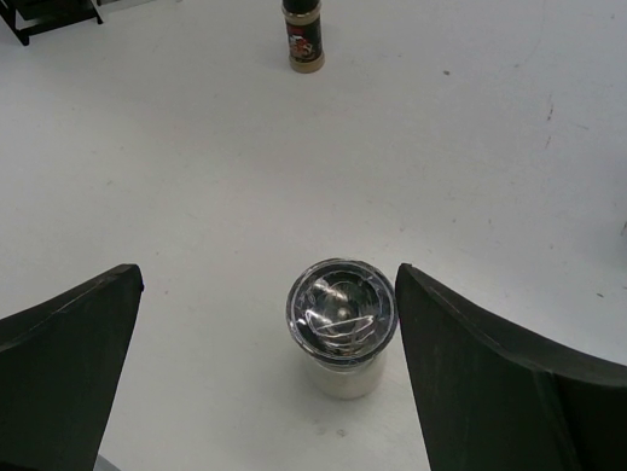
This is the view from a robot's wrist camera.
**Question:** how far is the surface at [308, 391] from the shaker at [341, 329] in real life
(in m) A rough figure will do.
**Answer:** Close to 0.13 m.

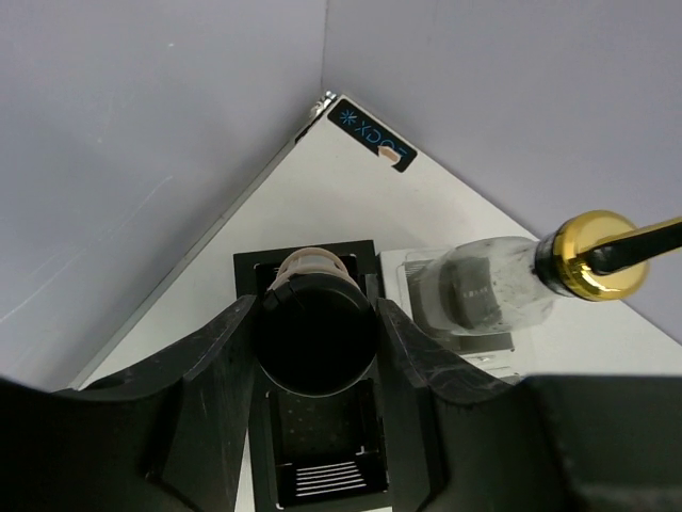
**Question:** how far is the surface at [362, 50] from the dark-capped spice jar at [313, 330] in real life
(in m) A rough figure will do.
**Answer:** Close to 0.37 m.

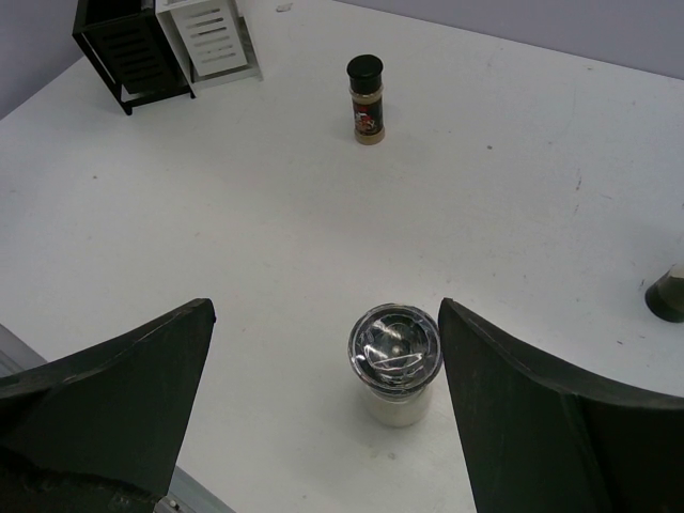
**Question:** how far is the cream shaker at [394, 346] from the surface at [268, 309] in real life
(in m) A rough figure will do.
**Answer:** Close to 0.20 m.

